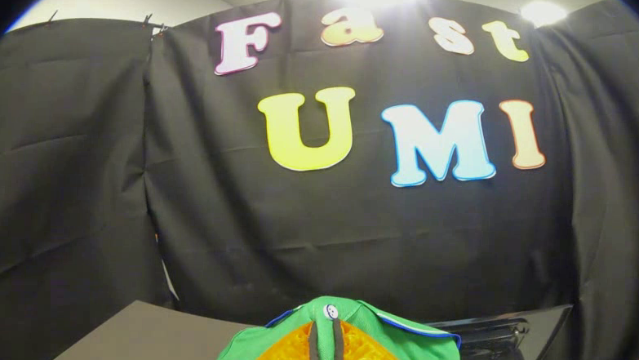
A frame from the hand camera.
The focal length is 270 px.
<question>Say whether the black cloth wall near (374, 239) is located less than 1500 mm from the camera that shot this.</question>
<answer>yes</answer>
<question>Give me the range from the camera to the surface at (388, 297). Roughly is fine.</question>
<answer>approx. 86 cm</answer>
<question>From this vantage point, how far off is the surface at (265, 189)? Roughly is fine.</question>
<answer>approx. 92 cm</answer>
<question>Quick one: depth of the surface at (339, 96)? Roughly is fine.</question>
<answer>approx. 91 cm</answer>
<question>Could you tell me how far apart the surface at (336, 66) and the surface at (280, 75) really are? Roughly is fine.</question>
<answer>approx. 21 cm</answer>
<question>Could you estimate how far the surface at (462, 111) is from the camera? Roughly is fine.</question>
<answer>approx. 82 cm</answer>
